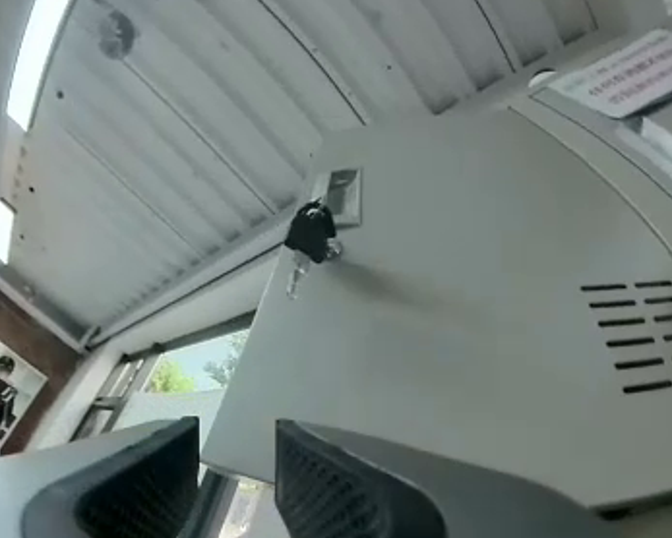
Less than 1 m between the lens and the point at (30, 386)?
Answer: no
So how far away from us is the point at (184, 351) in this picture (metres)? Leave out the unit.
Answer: 2.22
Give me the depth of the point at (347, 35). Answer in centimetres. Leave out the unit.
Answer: 112
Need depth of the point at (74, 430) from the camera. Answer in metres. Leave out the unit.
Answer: 2.03
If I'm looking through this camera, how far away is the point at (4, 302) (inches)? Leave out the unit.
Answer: 87
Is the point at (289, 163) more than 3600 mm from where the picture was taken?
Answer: no
